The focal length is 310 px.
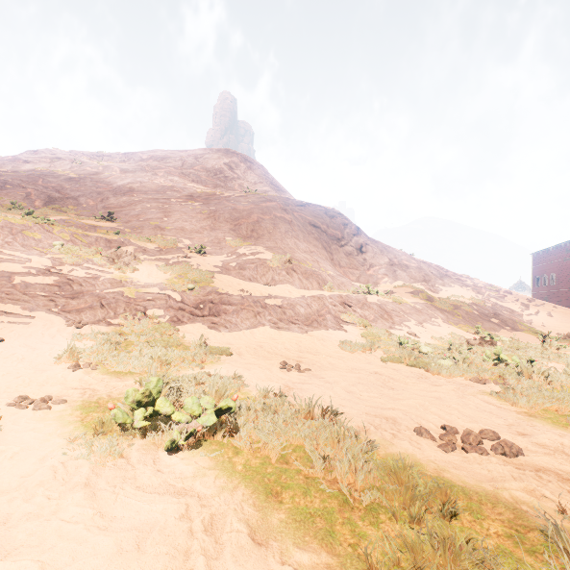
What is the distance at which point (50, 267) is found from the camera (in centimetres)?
918

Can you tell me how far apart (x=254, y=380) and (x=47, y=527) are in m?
3.34

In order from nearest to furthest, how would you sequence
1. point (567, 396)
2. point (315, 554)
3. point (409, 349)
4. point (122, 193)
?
point (315, 554) → point (567, 396) → point (409, 349) → point (122, 193)

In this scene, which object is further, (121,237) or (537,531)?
(121,237)

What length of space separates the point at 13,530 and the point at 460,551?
7.75ft

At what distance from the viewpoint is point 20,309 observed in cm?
723

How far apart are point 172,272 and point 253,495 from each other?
9.92m

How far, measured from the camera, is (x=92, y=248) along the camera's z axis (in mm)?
11693

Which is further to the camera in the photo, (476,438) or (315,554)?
(476,438)

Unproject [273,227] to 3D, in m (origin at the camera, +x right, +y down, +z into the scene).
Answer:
(-0.74, -3.70, 19.72)

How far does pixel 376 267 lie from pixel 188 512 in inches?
952

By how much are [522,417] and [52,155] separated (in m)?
39.2

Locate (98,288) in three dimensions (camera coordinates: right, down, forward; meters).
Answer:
(-5.39, 0.11, 8.93)

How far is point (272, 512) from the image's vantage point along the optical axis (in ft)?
6.09

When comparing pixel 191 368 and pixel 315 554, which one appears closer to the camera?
pixel 315 554

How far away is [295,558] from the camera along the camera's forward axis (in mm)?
1541

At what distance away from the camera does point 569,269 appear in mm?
38441

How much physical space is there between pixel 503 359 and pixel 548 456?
519cm

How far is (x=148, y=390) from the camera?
2.65 meters

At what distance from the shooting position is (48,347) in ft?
19.2

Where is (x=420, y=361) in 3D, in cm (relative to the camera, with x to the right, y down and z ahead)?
(309, 175, 699)

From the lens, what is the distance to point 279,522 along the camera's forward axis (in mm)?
1772

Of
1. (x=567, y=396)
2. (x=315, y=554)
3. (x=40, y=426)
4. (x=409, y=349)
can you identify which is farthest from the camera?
(x=409, y=349)
